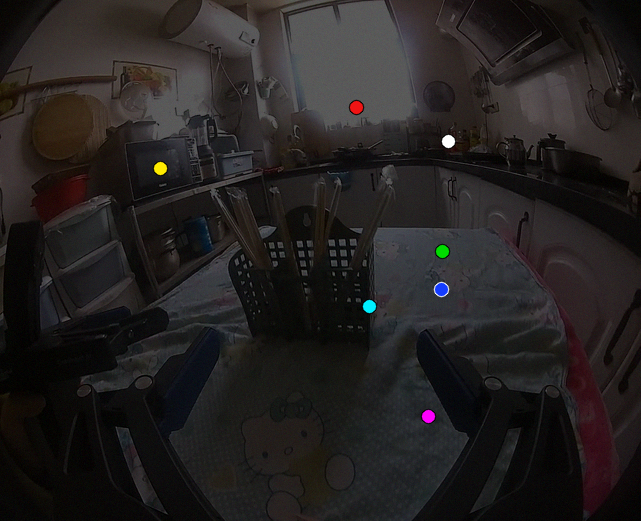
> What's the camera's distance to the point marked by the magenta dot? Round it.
18 centimetres
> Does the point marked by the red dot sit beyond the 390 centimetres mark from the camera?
No
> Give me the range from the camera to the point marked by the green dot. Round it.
51 centimetres
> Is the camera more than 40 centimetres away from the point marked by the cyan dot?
No
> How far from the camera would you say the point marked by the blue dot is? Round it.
38 centimetres
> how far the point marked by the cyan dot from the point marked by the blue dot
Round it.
18 centimetres
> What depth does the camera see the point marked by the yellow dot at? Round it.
91 centimetres
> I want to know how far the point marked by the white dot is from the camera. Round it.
169 centimetres
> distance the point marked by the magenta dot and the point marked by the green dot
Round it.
41 centimetres
